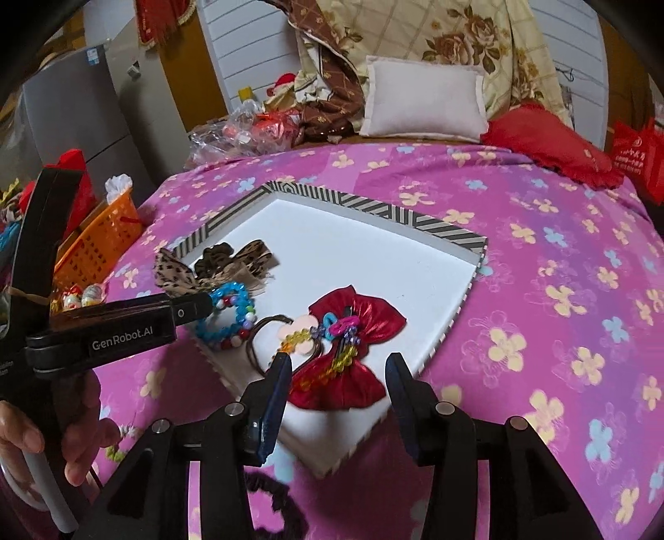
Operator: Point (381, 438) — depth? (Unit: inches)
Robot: Looks like 5.8 inches.
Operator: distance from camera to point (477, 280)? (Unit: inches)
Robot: I'd say 8.5 inches.
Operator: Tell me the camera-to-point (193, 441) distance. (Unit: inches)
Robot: It's roughly 2.6 inches from the lens.
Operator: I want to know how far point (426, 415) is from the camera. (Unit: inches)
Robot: 2.9 inches, roughly.
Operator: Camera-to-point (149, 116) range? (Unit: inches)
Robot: Point (149, 116) sits about 38.8 inches away.
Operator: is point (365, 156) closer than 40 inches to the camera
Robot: yes
